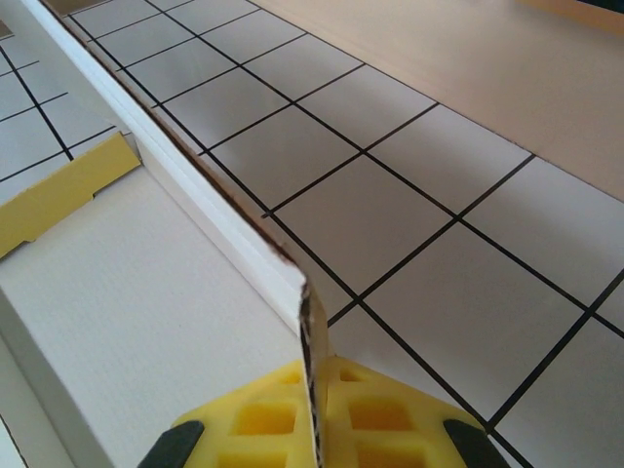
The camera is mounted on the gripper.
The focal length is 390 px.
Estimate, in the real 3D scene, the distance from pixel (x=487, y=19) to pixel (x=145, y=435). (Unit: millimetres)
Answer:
355
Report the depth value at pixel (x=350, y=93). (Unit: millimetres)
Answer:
384
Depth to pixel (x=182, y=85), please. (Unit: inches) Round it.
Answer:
16
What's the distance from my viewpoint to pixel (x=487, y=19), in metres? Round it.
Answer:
0.28
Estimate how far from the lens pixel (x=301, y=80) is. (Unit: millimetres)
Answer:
404
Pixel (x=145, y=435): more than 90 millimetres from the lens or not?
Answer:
Yes.
